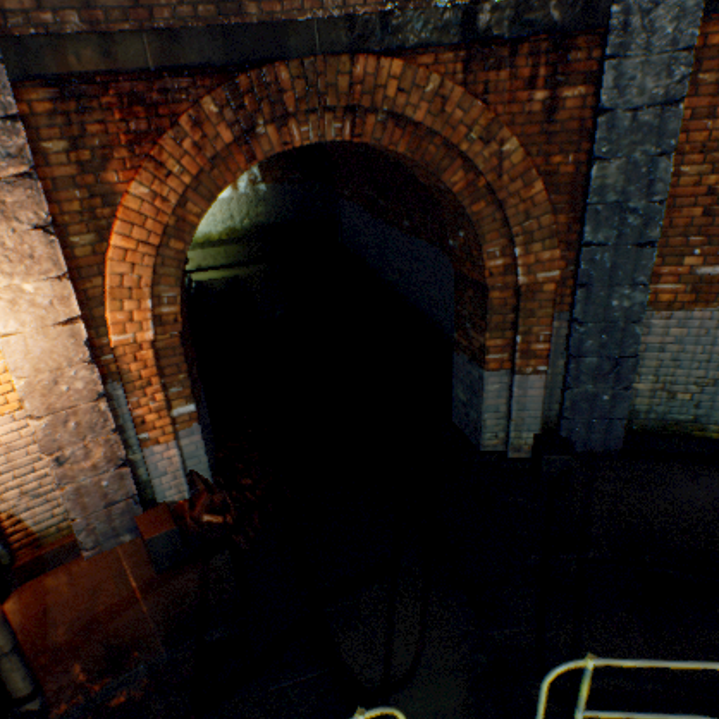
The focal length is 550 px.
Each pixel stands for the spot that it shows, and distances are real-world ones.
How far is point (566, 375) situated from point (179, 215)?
432cm

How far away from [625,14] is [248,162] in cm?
331

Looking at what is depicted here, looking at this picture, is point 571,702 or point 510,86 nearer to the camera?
point 571,702

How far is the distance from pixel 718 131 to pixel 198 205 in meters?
4.64

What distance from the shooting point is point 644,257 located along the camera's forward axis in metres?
5.56

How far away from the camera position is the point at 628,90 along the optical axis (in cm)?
504

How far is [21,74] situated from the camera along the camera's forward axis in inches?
159

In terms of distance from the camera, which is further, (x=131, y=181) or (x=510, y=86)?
(x=510, y=86)

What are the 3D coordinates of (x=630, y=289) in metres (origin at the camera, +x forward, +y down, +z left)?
(5.70, -0.66, -2.64)

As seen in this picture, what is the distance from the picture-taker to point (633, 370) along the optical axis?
19.8ft

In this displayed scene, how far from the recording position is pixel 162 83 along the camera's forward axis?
460cm

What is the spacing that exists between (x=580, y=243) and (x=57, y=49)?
479 cm

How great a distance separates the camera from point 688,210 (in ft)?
18.1

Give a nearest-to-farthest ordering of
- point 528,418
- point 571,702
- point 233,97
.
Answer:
point 571,702, point 233,97, point 528,418

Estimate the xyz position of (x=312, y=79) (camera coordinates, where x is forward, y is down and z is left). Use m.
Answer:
(4.87, -2.36, 0.43)

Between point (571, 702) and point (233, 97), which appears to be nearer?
point (571, 702)

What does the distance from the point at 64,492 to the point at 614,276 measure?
5715mm

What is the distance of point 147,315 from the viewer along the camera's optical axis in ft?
16.4

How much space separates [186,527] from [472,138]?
484 centimetres

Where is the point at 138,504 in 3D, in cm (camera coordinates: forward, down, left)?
(545, 152, 230)

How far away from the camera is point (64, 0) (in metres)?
4.13

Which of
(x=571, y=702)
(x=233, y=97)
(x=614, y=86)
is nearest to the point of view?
(x=571, y=702)

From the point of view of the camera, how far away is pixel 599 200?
5.41m
